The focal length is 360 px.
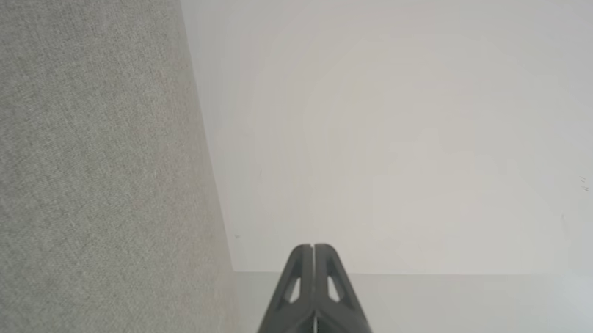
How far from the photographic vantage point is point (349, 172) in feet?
2.081

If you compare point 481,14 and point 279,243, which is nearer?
point 481,14

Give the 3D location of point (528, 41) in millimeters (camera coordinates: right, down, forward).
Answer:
(310, -169, 471)

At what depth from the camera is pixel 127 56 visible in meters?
0.240

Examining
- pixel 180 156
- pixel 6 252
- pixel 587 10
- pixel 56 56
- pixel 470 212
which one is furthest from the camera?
pixel 470 212

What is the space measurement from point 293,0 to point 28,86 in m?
0.432

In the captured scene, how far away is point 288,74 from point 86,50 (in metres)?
0.400

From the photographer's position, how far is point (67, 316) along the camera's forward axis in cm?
17.7

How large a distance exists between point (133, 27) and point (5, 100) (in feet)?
0.396

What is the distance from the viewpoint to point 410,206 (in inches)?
25.05

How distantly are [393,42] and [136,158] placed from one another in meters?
0.410

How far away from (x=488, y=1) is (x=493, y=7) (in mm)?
10

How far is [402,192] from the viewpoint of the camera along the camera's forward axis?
628 millimetres

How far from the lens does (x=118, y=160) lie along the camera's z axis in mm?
224

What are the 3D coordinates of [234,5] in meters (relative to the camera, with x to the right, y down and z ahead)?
(-0.089, -0.232, 0.539)

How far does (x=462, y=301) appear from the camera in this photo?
2.316ft

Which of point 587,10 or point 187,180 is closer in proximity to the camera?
point 187,180

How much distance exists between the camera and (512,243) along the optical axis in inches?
24.55

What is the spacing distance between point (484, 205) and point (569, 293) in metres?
0.289

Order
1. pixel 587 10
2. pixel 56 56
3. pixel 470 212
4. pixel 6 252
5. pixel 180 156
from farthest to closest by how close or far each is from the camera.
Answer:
pixel 470 212
pixel 587 10
pixel 180 156
pixel 56 56
pixel 6 252

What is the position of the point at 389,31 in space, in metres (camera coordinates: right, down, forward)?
(0.132, -0.193, 0.517)

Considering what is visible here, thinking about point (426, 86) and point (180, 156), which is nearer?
point (180, 156)

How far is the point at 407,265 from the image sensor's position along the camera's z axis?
69.1 cm
